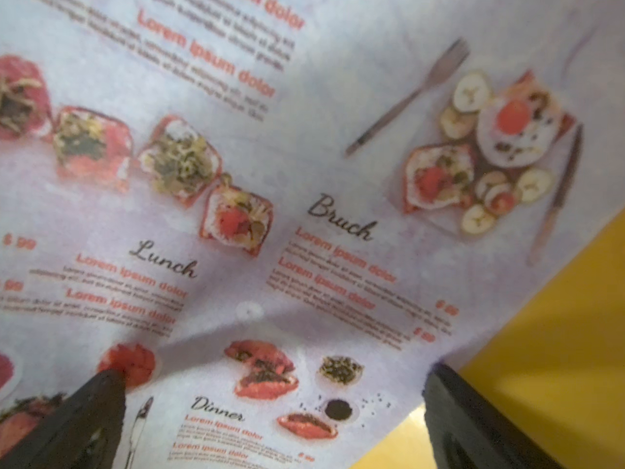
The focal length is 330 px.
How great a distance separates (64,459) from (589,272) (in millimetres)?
125

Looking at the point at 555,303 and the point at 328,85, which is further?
the point at 555,303

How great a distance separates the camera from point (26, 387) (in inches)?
3.55

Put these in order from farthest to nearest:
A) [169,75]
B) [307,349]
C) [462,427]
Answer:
[307,349]
[462,427]
[169,75]

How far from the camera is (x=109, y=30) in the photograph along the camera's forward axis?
0.189ft

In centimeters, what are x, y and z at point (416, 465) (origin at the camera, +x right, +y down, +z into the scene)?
(3.2, 6.9, 11.5)

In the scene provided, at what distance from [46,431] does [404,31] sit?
0.105 m

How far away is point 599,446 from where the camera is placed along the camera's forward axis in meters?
0.093

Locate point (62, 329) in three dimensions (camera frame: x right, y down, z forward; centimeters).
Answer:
(-7.2, 2.5, 8.7)

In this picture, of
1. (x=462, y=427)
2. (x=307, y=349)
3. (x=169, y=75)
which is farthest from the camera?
(x=307, y=349)

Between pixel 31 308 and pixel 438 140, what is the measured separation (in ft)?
0.368

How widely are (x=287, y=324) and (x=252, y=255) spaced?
0.99 inches

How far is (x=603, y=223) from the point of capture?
0.085 metres

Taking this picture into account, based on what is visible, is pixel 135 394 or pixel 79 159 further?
pixel 135 394

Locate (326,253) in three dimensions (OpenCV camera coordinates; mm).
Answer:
(3, 4, 92)

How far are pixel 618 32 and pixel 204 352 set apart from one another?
0.402 feet

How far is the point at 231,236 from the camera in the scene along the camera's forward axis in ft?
0.284

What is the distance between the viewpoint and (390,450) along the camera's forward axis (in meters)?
0.117

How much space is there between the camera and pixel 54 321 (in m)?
0.085

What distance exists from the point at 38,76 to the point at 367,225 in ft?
0.265

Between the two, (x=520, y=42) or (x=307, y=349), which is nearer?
(x=520, y=42)

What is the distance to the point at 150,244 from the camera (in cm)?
8.4

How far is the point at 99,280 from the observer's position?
0.278ft
